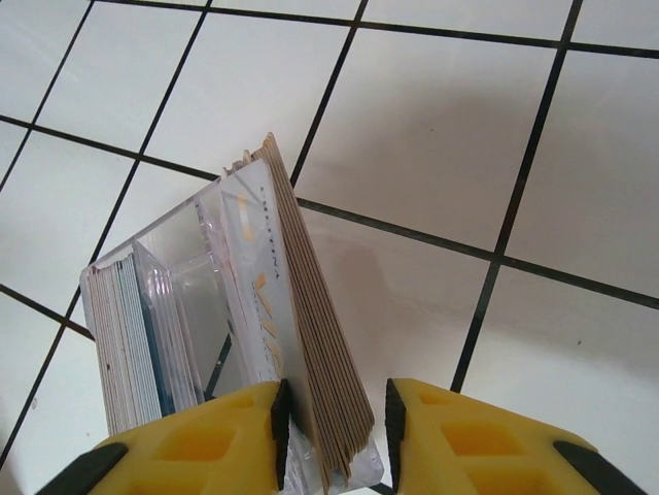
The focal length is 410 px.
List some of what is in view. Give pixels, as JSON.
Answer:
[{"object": "credit cards", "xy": [321, 330]}]

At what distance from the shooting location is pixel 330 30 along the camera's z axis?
8.48 inches

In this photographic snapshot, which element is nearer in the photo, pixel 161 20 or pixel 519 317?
pixel 519 317

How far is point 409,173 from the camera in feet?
0.602

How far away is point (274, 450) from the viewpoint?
0.249 ft

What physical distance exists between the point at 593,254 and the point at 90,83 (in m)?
0.300

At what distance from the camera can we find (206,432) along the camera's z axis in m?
0.070

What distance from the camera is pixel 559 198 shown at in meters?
0.163

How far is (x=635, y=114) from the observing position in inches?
6.36

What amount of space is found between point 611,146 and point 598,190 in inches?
0.75

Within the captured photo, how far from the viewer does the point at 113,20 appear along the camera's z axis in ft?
0.885

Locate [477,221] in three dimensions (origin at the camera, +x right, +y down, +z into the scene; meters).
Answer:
(0.062, -0.013, 0.170)

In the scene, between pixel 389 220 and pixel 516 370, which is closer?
pixel 516 370

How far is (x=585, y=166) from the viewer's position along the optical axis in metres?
0.163

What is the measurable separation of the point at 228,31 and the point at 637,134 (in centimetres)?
21.4

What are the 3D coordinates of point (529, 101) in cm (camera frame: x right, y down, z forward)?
(8.7, -6.5, 17.5)

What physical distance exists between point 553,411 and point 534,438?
3.99 inches

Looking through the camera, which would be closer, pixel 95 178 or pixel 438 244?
pixel 438 244
